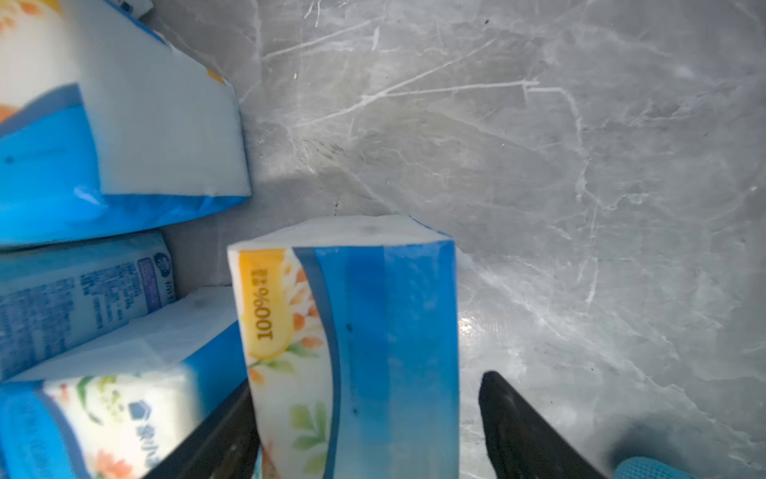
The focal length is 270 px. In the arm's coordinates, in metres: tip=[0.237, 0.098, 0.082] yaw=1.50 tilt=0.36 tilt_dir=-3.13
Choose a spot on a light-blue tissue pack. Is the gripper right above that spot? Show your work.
Light-blue tissue pack: pixel (123, 148)
Where the gripper would land: (377, 388)
Error right in the image ≈ -0.073 m
Error up in the image ≈ 0.075 m
Image right, in the arm's axes = (cos(yaw), sin(yaw)) = (cos(1.50), sin(1.50)) = (0.071, 0.997)
Image up, in the arm's axes = (-sin(yaw), cos(yaw)) = (-0.997, 0.071)
Move = error right × image right + error up × image up = -0.073 × (0.071, 0.997) + 0.075 × (-0.997, 0.071) = (-0.080, -0.067) m
Goal = tip + move = (0.237, 0.098) + (-0.080, -0.067) = (0.157, 0.031) m
Length of the move = √((-0.080)² + (-0.067)²) = 0.104 m
Lined up (within 0.02 m)? 0.104 ≥ 0.02, so no
